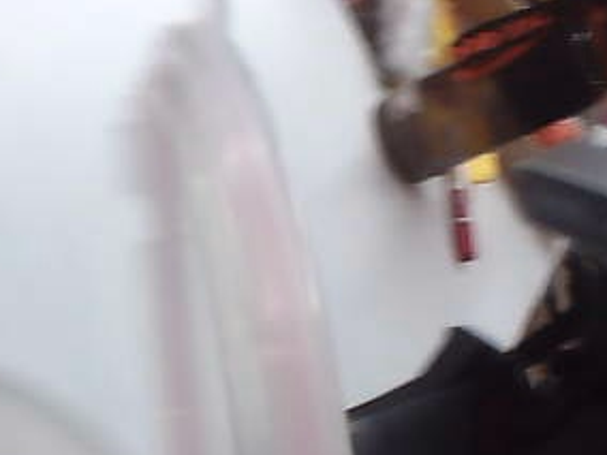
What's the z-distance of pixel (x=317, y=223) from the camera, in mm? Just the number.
585
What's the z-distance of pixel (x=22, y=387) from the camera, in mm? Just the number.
338
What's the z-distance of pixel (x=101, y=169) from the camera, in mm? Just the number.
426
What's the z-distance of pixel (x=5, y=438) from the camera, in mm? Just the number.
322
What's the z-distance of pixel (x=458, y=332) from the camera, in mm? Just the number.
329
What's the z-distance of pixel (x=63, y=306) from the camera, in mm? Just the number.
372
